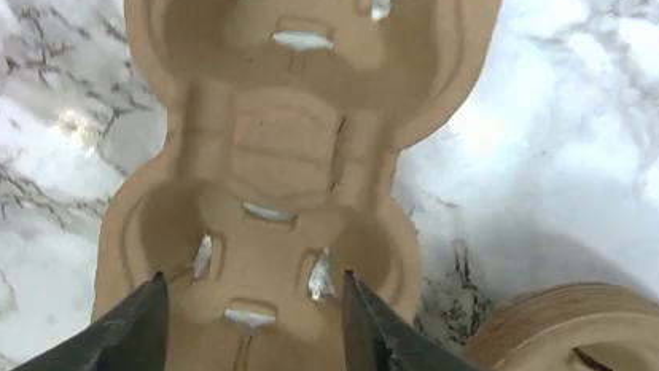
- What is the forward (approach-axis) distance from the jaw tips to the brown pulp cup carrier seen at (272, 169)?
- Something like 5.1 centimetres.
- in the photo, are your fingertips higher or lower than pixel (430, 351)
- In the photo, the fingertips appear higher than pixel (430, 351).
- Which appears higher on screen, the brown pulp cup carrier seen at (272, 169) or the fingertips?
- The brown pulp cup carrier seen at (272, 169) is higher in the picture.
